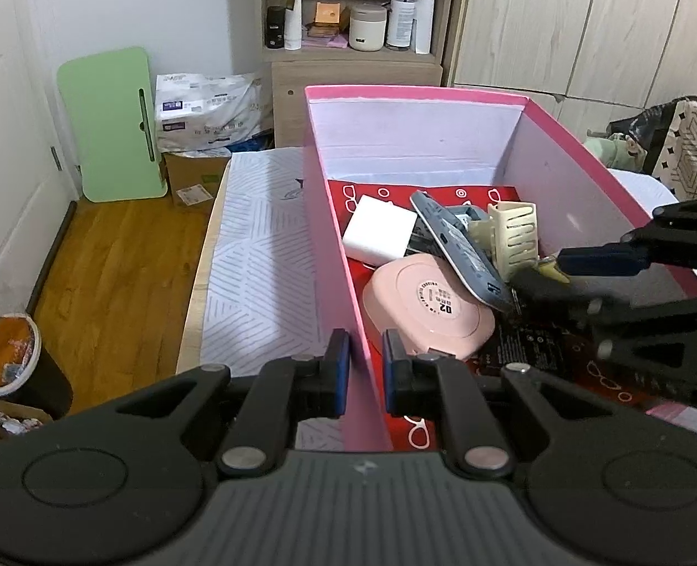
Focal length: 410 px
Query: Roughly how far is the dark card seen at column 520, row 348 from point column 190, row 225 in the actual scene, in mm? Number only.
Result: 1373
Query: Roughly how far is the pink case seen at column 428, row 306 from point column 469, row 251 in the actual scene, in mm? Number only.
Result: 58
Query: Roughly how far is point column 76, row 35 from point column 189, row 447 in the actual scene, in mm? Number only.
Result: 1603
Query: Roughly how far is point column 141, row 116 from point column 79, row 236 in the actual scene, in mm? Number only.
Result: 523
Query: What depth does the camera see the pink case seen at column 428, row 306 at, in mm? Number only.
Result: 236
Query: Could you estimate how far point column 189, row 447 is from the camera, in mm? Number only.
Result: 68
